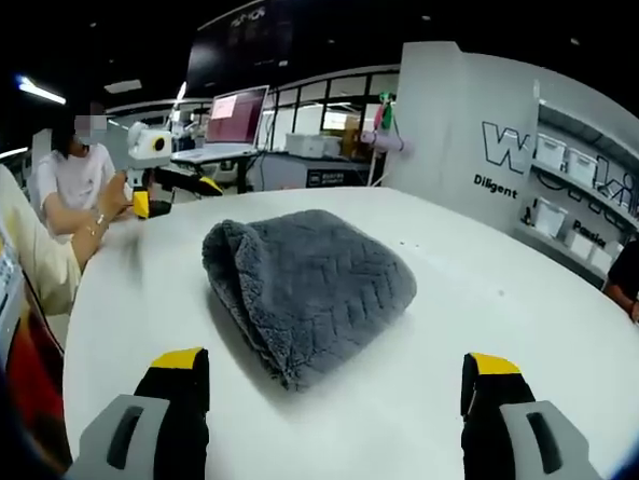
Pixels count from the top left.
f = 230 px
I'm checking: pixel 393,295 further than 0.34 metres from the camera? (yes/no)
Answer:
No.
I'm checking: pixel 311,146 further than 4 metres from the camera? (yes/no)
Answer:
No.
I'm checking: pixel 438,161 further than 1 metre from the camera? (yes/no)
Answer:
Yes.
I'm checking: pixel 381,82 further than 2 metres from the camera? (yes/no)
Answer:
Yes.
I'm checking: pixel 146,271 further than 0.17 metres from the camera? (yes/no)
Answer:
Yes.
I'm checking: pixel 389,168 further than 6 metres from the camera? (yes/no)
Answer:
No.
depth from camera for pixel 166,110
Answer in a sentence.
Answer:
It's about 4.40 metres away.
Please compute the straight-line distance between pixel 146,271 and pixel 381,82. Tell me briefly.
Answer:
About 4.20 metres, straight-line.
